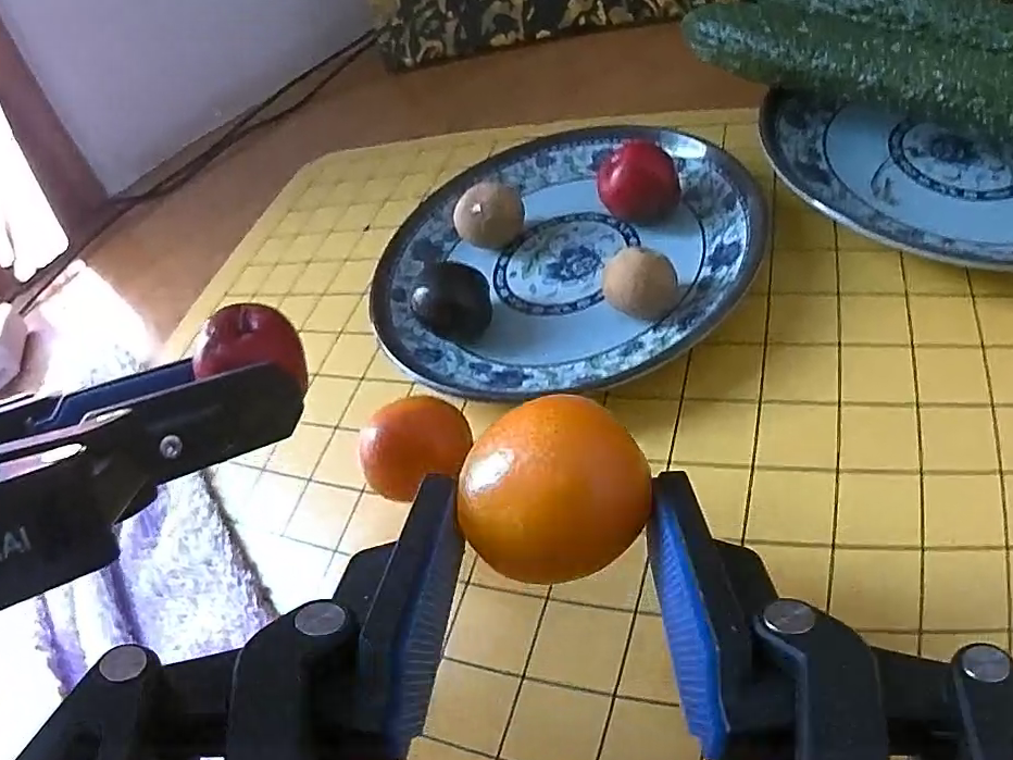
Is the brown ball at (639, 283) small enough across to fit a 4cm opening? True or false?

true

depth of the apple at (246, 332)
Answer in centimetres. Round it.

around 15cm

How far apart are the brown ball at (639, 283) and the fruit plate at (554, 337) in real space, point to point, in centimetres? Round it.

around 4cm

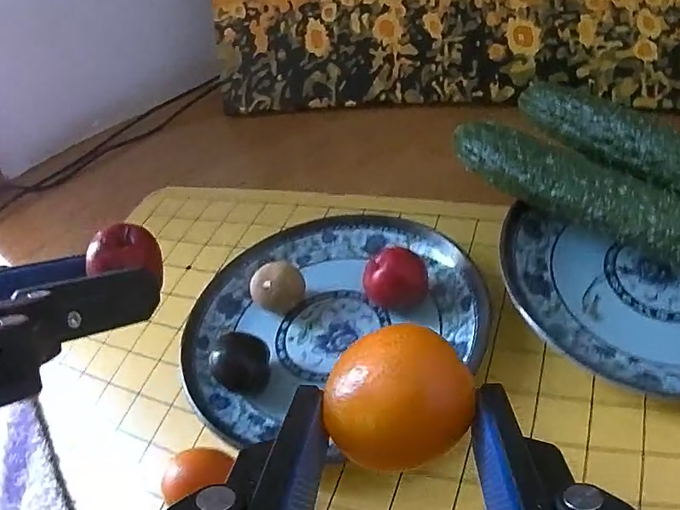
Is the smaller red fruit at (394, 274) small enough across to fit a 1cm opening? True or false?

false

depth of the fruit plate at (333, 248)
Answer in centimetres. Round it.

around 29cm

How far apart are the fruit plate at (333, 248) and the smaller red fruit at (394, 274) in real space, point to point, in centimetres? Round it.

around 7cm

